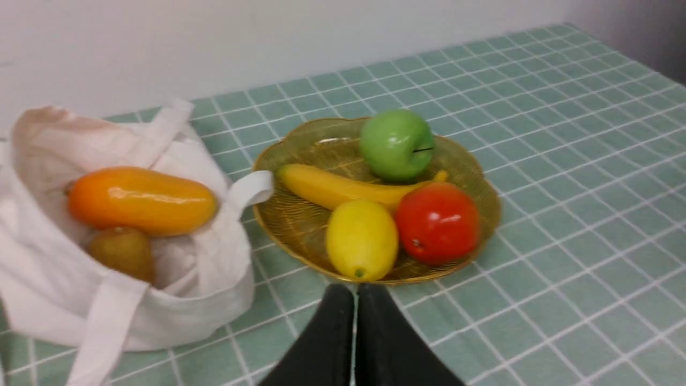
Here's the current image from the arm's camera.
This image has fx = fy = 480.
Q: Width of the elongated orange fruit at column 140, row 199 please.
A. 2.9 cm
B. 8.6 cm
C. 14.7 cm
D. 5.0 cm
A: D.
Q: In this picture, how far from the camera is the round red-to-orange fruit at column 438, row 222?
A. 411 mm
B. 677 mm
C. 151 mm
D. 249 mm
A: A.
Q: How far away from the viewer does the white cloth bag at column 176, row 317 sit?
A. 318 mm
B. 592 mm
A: A.
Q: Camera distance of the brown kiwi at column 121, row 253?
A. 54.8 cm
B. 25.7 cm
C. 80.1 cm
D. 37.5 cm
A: D.
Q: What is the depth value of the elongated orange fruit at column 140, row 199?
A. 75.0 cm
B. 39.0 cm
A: B.
